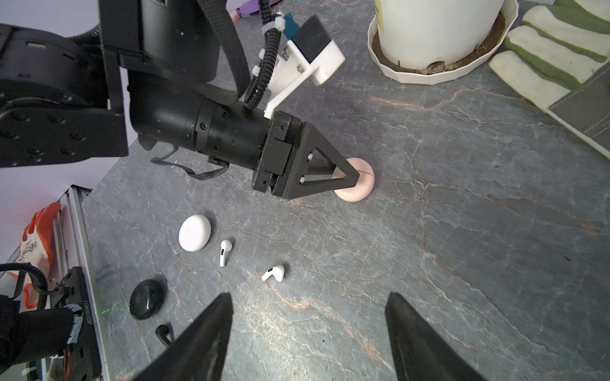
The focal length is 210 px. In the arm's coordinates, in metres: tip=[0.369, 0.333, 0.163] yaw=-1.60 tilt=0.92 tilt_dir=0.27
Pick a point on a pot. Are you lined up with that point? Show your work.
Pot: at (435, 29)
Where the gripper would land, going straight down: (357, 290)
Gap right in the picture ≈ 0.112 m
Gap up in the picture ≈ 0.236 m
Picture right, in the arm's axes = (cos(yaw), sin(yaw)) = (cos(-1.60), sin(-1.60)) = (-0.029, -1.000)
Picture up, in the arm's axes = (-sin(yaw), cos(yaw)) = (1.000, -0.029)
Move = gap right · picture right + gap up · picture up = 0.112 · (-0.029, -1.000) + 0.236 · (1.000, -0.029) = (0.233, -0.119) m
Target = tip + move = (0.369, 0.333) + (0.233, -0.119) = (0.602, 0.214) m
Length of the move = √(0.233² + (-0.119)²) = 0.262 m
Lined up (within 0.02 m)? 0.262 ≥ 0.02, so no
